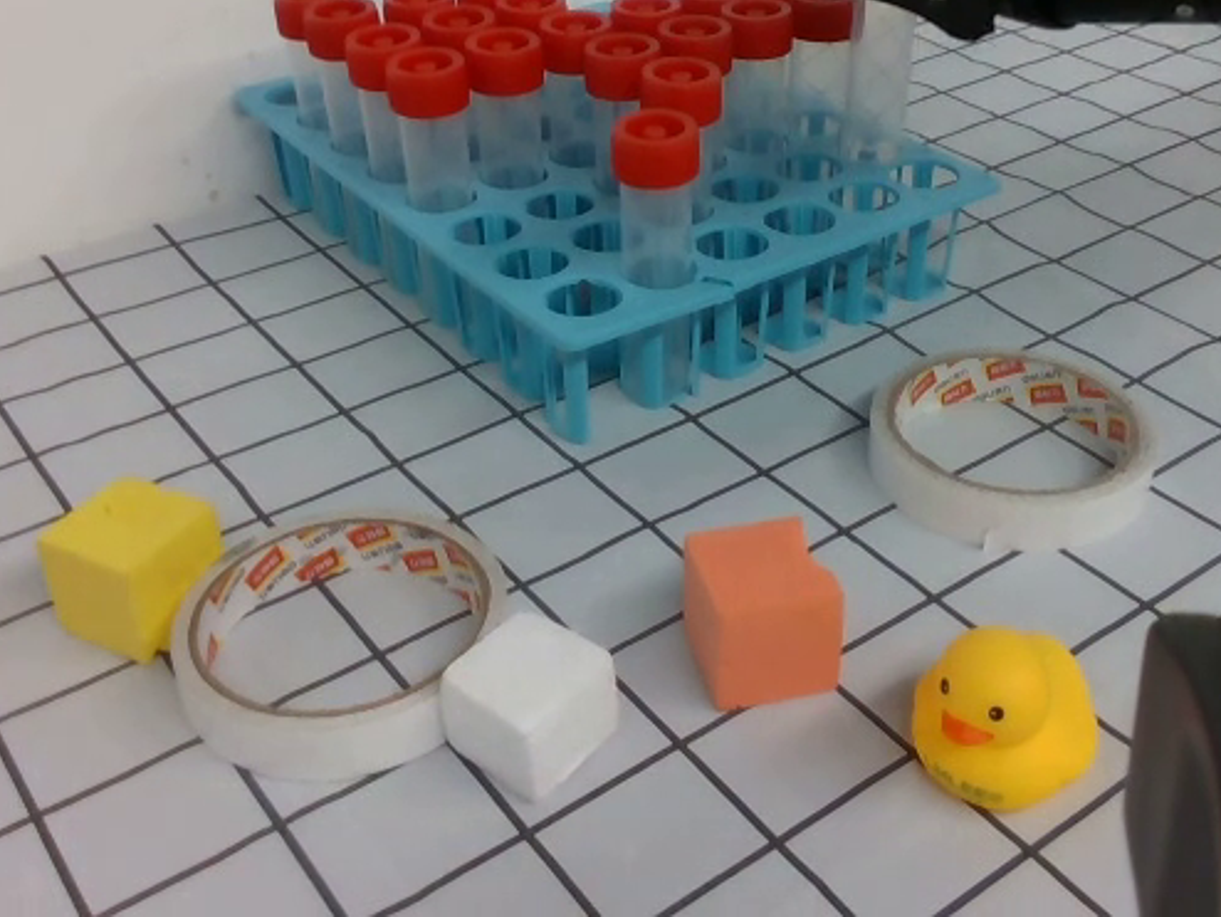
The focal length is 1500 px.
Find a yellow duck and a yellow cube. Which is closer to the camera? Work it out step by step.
Yellow duck: pixel (1002, 720), depth ≈ 37.2 cm
Yellow cube: pixel (127, 552), depth ≈ 42.2 cm
Compare the depths: 37.2 < 42.2
Closer to the camera: yellow duck
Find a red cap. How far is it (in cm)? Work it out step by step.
Location: (656, 139)
Opposite edges: (611, 149), (700, 149)
Size in pixels = 700 − 611 = 89 px
True size ≈ 2.9 cm
Depth = focal length × true size ÷ size in pixels = 1500 × 2.9 ÷ 89 = 48.9 cm
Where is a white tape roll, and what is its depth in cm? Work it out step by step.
Location: (1002, 520)
Opposite edges: (871, 451), (1155, 451)
Size in pixels = 1155 − 871 = 284 px
True size ≈ 9.3 cm
Depth = focal length × true size ÷ size in pixels = 1500 × 9.3 ÷ 284 = 49.1 cm
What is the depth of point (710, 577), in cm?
41.0
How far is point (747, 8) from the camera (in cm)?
60.6
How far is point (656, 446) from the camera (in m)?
0.530
